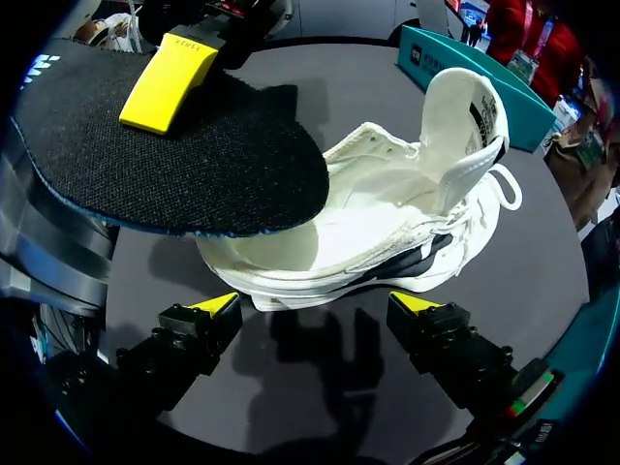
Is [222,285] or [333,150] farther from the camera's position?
[222,285]

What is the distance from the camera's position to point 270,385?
5.65 inches

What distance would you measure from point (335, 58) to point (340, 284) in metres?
0.63

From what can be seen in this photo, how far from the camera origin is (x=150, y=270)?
0.655ft

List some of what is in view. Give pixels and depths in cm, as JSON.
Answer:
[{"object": "tongue", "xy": [465, 116], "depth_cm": 7.6}, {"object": "insole", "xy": [166, 165], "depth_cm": 5.2}, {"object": "shoe", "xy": [387, 223], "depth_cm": 19.3}]

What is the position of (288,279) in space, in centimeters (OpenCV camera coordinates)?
(-1.4, 3.0, 10.7)

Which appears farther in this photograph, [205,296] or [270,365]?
[205,296]

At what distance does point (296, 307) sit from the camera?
0.17m

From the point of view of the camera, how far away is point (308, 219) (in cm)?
8.6

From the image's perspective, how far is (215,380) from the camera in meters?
0.14

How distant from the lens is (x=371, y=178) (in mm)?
154

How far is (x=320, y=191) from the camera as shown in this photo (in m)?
0.10

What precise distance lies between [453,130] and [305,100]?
320mm

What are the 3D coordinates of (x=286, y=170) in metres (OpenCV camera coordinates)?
(-0.012, -0.022, 0.085)

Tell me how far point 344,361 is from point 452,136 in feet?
0.64

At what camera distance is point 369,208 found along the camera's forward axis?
190 mm

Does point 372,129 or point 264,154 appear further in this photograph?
point 372,129

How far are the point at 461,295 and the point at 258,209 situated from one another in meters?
0.22
